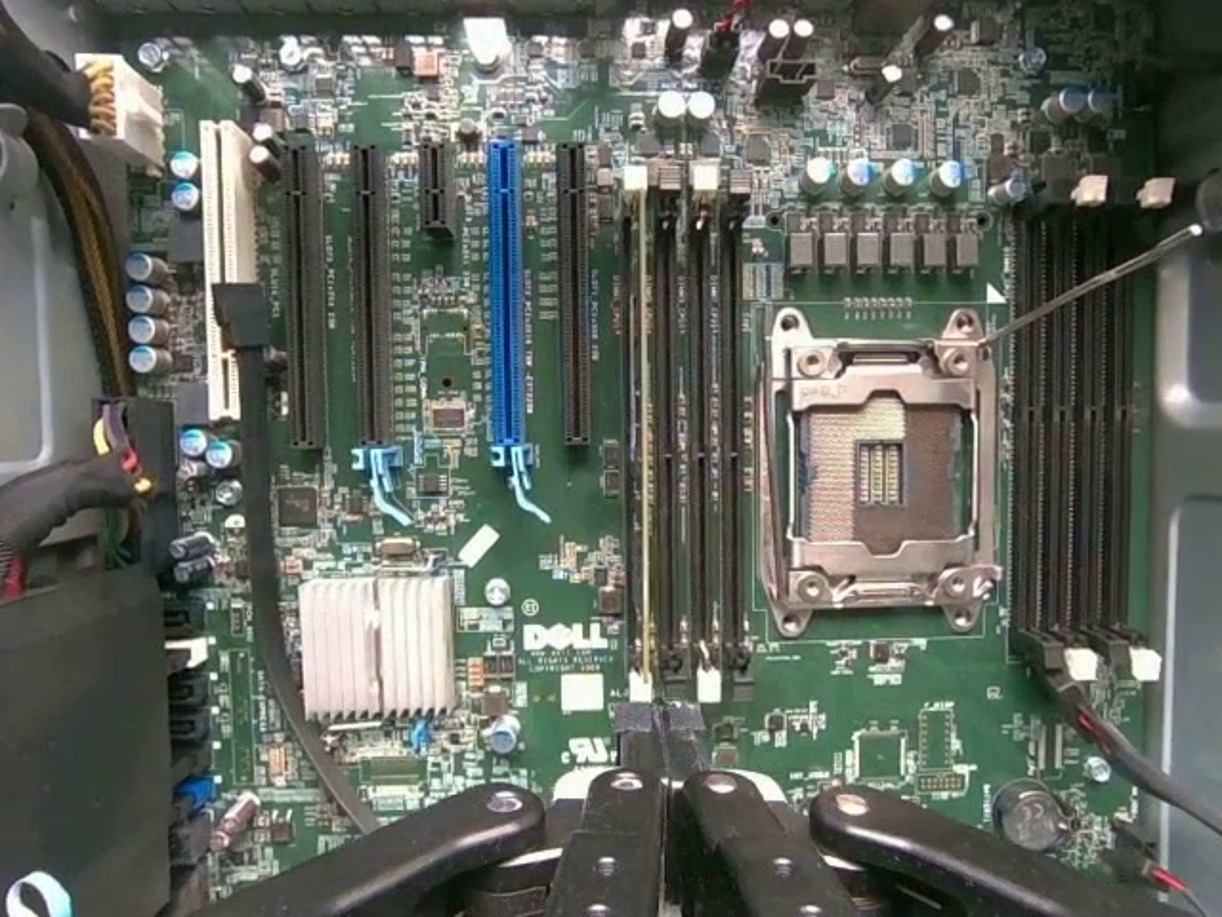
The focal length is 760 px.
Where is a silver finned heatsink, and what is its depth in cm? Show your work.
Position in the image: (375, 631)
Edge pixels: (301, 650), (452, 645)
Span in pixels = √((452 − 301)² + (650 − 645)²) = 151 px
Actual span ≈ 4.6 cm
Depth = focal length × actual span ÷ span in pixels = 760 × 4.6 ÷ 151 = 23.2 cm
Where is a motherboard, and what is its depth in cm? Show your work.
Position in the image: (652, 419)
Edge pixels: (182, 457), (1148, 429)
Span in pixels = √((1148 − 182)² + (457 − 429)²) = 966 px
Actual span ≈ 30.7 cm
Depth = focal length × actual span ÷ span in pixels = 760 × 30.7 ÷ 966 = 24.2 cm
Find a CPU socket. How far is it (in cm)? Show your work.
Position in the image: (875, 457)
Edge pixels: (874, 341), (880, 606)
Span in pixels = √((880 − 874)² + (606 − 341)²) = 265 px
Actual span ≈ 8.4 cm
Depth = focal length × actual span ÷ span in pixels = 760 × 8.4 ÷ 265 = 24.1 cm
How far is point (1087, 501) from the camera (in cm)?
23.8
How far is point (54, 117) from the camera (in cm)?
18.2
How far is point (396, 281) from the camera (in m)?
0.23
